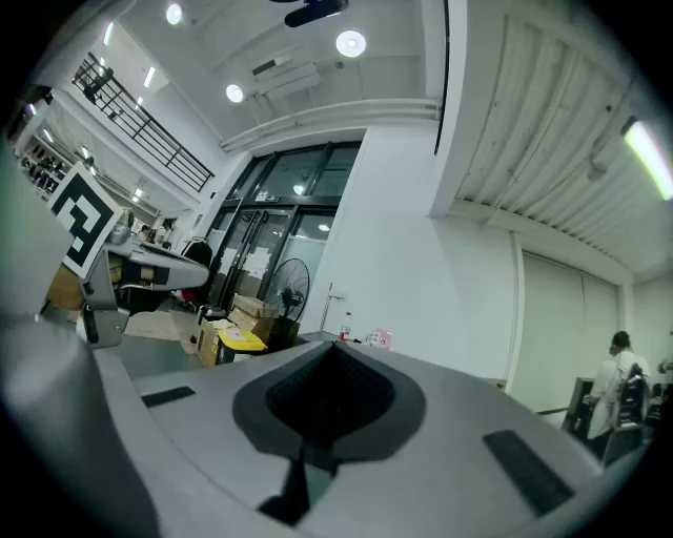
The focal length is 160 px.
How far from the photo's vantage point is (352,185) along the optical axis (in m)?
2.10

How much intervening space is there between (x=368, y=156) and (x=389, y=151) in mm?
347

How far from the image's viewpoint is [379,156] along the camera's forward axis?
2.18 metres

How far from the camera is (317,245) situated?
2337 mm

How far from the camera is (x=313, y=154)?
3.22 m

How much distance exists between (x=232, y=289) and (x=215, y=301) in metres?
0.54

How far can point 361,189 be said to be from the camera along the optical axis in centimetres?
203.8

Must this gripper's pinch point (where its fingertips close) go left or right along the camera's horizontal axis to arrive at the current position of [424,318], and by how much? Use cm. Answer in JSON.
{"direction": "right", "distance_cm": 84.0}

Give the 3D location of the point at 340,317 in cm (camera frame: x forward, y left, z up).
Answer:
(160.2, -2.8, -54.4)

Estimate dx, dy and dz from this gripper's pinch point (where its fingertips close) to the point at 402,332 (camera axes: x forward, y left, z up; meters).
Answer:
(1.288, -0.626, -0.590)

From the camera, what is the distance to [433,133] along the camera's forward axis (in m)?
2.06

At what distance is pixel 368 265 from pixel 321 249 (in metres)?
0.86

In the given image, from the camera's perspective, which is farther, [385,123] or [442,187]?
[385,123]

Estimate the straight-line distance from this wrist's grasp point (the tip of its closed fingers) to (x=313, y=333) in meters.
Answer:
1.13

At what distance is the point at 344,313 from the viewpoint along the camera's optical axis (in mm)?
1603

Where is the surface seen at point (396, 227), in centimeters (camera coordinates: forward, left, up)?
(173.2, -68.1, 43.7)

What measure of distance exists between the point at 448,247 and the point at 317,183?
2539 millimetres

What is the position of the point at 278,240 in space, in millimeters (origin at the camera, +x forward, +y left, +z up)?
(2571, 1002, 430)

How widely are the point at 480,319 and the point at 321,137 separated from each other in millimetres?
4252

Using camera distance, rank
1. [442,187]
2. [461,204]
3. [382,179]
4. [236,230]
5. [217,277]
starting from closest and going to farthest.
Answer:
1. [442,187]
2. [461,204]
3. [382,179]
4. [217,277]
5. [236,230]

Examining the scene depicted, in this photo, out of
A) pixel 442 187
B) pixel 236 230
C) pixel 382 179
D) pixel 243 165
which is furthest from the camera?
pixel 243 165

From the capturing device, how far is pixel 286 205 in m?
2.68

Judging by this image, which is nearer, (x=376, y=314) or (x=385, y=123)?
(x=376, y=314)

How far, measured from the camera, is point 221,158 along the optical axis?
391.3cm

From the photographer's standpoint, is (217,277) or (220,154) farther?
(220,154)

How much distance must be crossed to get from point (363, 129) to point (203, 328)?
415.2 centimetres

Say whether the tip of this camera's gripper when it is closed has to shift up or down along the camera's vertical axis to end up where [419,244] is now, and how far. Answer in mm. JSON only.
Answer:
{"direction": "up", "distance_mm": 283}
